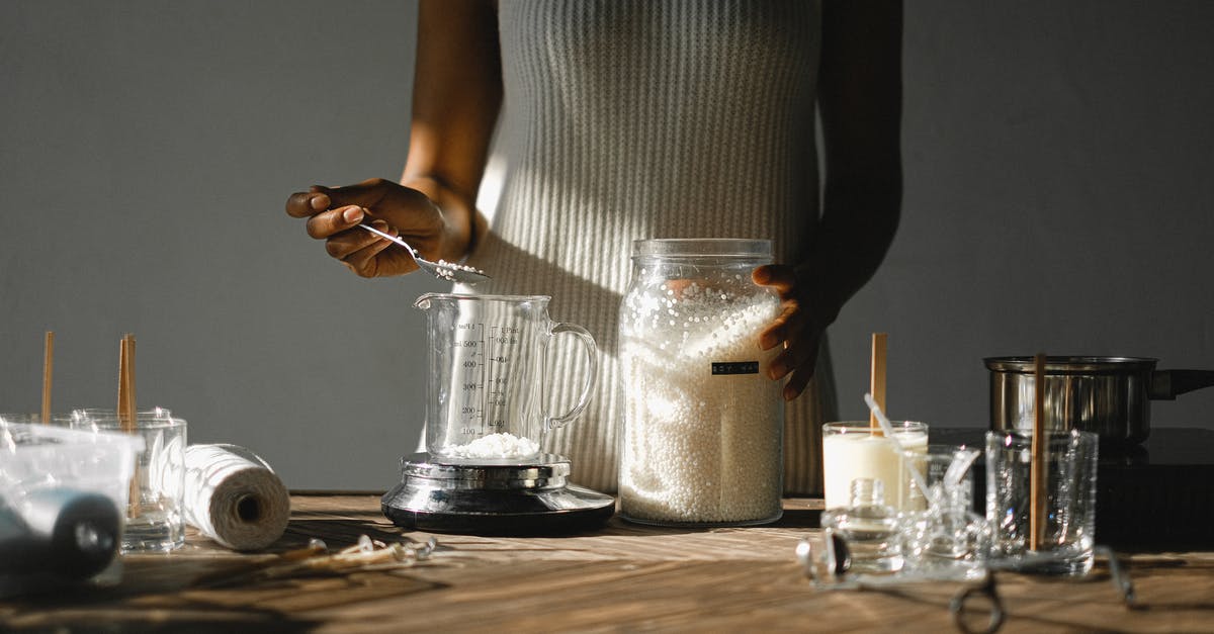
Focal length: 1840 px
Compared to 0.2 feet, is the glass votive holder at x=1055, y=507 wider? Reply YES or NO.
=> YES
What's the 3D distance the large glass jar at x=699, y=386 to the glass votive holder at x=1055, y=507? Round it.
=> 1 foot
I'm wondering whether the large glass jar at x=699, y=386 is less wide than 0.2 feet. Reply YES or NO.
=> NO
